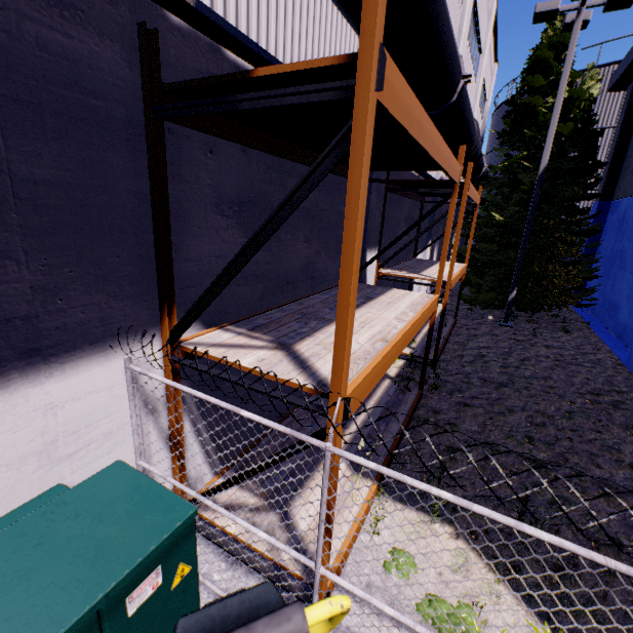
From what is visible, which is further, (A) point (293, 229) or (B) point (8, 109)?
(A) point (293, 229)

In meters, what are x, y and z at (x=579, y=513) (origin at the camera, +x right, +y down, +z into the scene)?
(3.47, 2.60, 4.33)

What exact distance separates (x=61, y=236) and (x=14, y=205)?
0.97 ft

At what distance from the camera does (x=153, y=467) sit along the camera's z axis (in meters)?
3.17

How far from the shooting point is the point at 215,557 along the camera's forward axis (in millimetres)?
3506

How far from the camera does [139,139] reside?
265 centimetres

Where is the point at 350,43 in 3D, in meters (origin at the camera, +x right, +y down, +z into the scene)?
(0.55, -4.41, 5.28)

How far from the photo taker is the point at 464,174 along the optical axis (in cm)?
1361

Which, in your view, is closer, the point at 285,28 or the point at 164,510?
the point at 164,510

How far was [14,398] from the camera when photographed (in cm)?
226

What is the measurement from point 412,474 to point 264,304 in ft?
10.8

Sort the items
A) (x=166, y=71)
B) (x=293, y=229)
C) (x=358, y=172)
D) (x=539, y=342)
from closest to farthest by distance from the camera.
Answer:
(x=358, y=172), (x=166, y=71), (x=293, y=229), (x=539, y=342)

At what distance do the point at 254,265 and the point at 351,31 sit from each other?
13.9 ft

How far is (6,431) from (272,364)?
188 cm

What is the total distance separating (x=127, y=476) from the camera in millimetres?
2482

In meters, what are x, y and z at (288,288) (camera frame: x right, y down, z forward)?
(-0.43, -0.43, 5.08)

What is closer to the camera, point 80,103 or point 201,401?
point 80,103

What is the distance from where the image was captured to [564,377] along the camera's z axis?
8.35 metres

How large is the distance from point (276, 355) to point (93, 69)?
254 cm

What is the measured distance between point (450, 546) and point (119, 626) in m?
3.39

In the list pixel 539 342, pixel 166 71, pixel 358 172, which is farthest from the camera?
pixel 539 342

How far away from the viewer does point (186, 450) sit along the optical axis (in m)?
3.81

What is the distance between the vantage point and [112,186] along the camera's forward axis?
254cm
